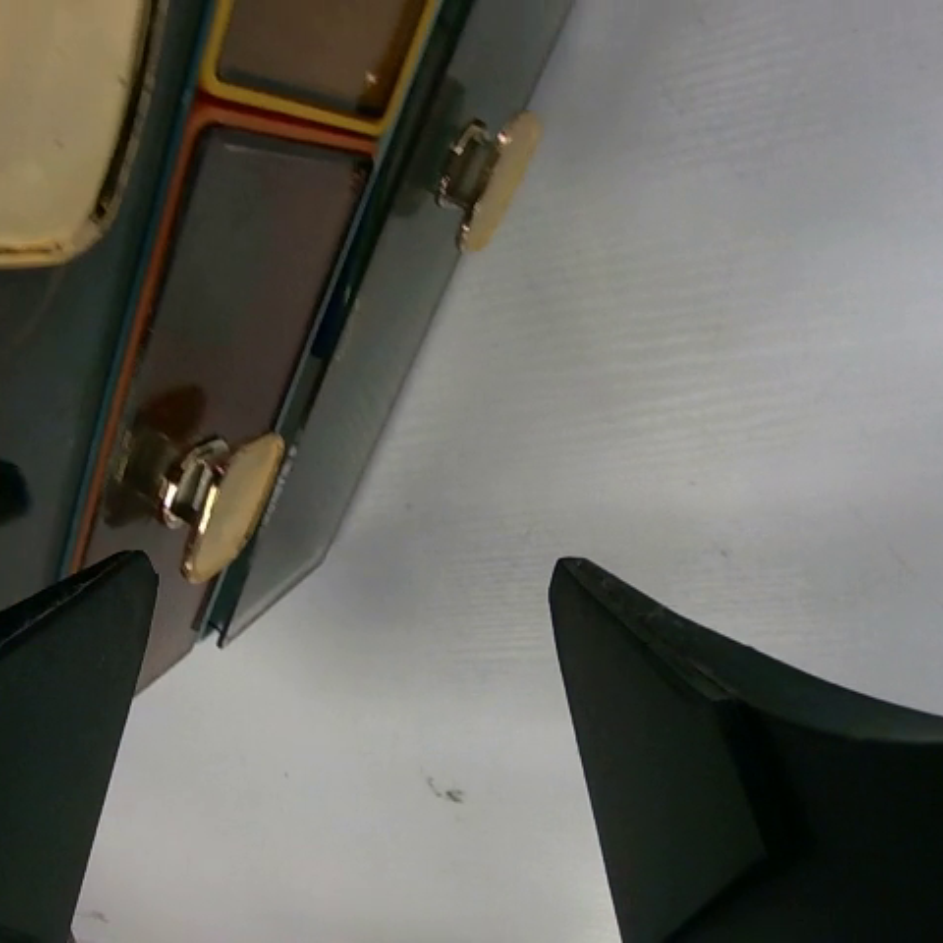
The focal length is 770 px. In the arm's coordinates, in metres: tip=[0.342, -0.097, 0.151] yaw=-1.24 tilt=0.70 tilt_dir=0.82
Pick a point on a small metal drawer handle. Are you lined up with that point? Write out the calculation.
Small metal drawer handle: at (486, 167)
Spot straight below the gripper: (506, 434)
Offset right in the picture ≈ 0.003 m
Offset up in the picture ≈ 0.083 m
Picture right, in the arm's axes = (cos(yaw), sin(yaw)) = (cos(-1.24), sin(-1.24)) = (0.325, -0.946)
Picture up, in the arm's axes = (-sin(yaw), cos(yaw)) = (0.946, 0.325)
Move = offset right × picture right + offset up × picture up = 0.003 × (0.325, -0.946) + 0.083 × (0.946, 0.325) = (0.079, 0.024) m
Target = tip + move = (0.342, -0.097) + (0.079, 0.024) = (0.421, -0.073) m
Distance to move = √(0.079² + 0.024²) = 0.083 m
Lined up (within 0.02 m)? 0.083 ≥ 0.02, so no
